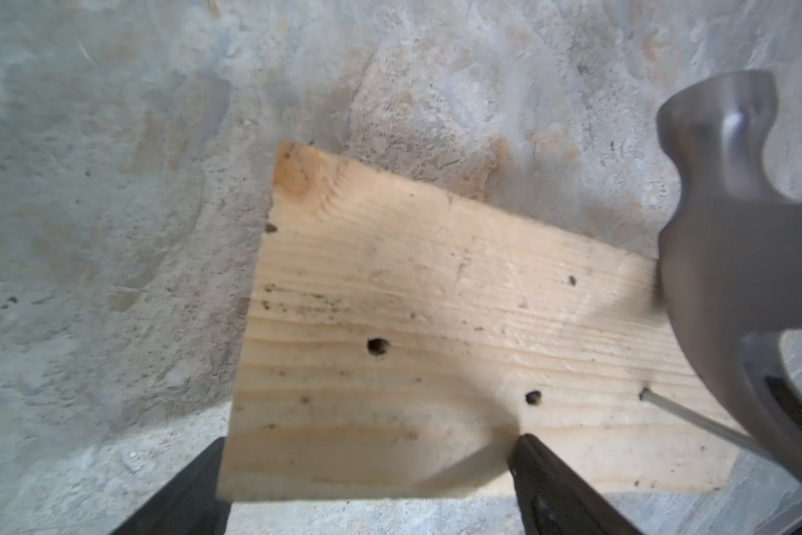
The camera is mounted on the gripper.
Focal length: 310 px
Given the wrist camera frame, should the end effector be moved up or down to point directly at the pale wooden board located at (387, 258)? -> Up
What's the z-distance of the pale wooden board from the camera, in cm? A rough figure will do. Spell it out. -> Seven centimetres
